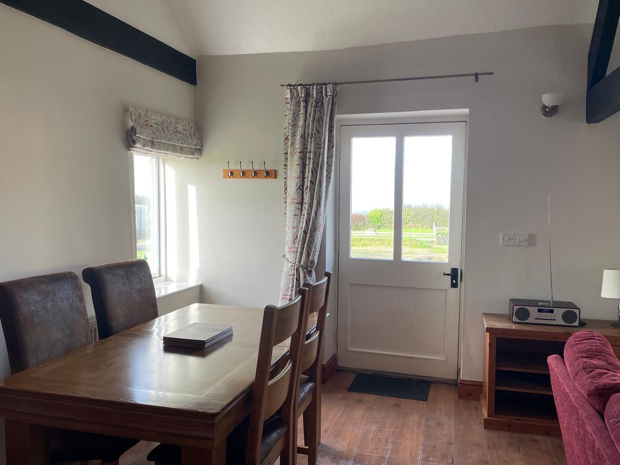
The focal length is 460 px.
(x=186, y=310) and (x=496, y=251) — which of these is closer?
(x=186, y=310)

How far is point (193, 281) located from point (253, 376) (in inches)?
92.3

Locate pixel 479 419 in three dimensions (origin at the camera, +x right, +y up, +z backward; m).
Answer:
(1.10, -1.22, -2.98)

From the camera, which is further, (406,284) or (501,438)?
(406,284)

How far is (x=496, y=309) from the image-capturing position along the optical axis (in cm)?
319

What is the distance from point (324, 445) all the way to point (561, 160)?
2.35 m

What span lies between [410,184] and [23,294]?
2.62 m

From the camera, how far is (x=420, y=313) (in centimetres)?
361

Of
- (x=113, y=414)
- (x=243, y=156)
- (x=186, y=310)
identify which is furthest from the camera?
(x=243, y=156)

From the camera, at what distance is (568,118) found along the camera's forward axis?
300cm

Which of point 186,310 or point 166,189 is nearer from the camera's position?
point 186,310

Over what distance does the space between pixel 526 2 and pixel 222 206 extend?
8.45 feet

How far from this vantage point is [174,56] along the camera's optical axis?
353 centimetres

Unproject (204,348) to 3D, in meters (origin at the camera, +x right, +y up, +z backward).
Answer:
(-0.45, -0.50, -1.99)

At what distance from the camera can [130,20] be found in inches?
121

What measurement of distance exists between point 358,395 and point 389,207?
4.71ft

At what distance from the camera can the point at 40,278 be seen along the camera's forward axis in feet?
6.99

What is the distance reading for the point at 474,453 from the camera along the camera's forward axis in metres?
2.57

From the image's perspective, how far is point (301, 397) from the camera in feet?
7.30

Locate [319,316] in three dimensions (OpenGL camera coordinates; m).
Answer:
(0.05, -0.41, -2.27)

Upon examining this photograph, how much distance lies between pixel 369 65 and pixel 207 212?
67.5 inches

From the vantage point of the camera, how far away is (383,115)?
346 centimetres

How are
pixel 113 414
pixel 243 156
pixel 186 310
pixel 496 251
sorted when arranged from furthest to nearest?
pixel 243 156 → pixel 496 251 → pixel 186 310 → pixel 113 414
